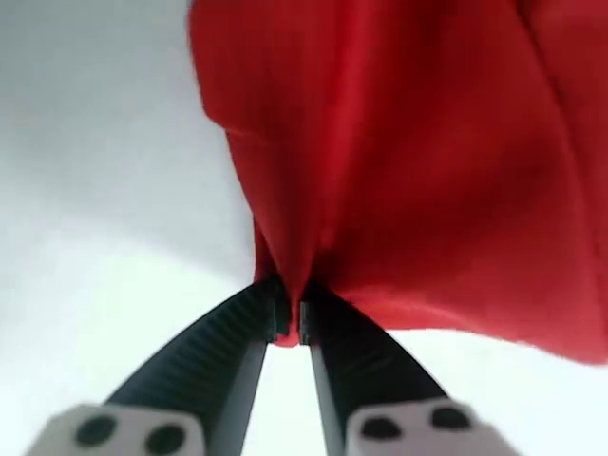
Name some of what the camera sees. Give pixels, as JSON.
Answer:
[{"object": "red shirt", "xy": [408, 142]}]

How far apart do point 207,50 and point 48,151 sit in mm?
49

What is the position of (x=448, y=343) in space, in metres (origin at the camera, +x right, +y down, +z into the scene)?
(0.041, 0.035, 0.129)

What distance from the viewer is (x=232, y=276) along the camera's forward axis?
0.123 metres

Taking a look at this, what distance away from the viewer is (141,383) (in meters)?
0.086

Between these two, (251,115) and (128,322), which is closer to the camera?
(251,115)

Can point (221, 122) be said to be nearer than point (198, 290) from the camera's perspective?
Yes

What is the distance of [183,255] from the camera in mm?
121

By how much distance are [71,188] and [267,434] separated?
104 mm

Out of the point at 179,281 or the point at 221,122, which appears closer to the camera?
the point at 221,122

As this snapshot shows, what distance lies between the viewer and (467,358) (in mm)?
132

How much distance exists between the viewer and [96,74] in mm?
99

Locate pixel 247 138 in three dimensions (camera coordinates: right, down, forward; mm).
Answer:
(-16, -22, 105)

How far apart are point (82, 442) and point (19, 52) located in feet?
0.282

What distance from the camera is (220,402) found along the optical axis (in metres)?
0.082

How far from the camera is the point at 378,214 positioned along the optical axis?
11.6 cm

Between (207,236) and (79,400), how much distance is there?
3.37 inches

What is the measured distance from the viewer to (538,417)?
14.1 cm
